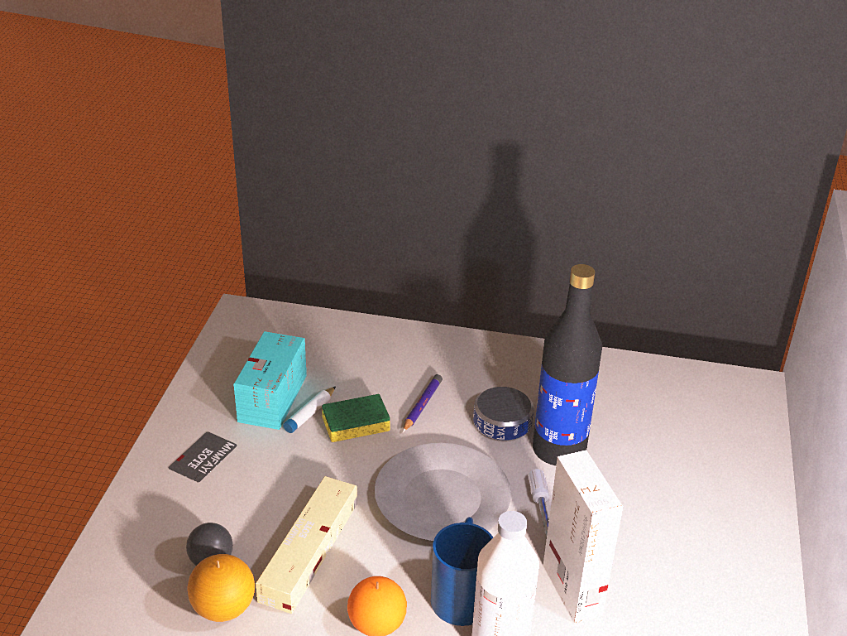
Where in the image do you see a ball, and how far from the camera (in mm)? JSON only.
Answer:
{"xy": [208, 542], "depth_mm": 1353}

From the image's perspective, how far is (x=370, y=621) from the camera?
127.4cm

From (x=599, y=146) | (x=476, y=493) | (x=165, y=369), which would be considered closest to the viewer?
(x=476, y=493)

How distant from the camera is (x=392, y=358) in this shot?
5.663ft

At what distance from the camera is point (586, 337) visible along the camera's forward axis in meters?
1.430

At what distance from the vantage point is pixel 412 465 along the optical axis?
1.526 meters

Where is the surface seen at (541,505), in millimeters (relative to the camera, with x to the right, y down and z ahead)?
(154, 245, 1465)

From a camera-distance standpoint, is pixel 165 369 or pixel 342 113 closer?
pixel 342 113

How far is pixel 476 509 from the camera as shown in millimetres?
1472

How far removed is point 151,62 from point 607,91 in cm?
282.8

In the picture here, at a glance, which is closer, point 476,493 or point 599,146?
point 476,493

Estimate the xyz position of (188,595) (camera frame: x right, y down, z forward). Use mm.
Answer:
(-284, 335, 1353)

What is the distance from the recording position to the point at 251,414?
5.202 feet

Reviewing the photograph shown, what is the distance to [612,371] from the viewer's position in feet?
5.626

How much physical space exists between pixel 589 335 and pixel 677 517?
0.273m

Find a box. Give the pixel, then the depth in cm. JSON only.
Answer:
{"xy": [270, 380], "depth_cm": 156.6}

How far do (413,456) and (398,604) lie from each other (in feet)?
0.942

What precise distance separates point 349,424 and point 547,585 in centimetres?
36.5

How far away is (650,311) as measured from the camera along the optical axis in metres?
1.862
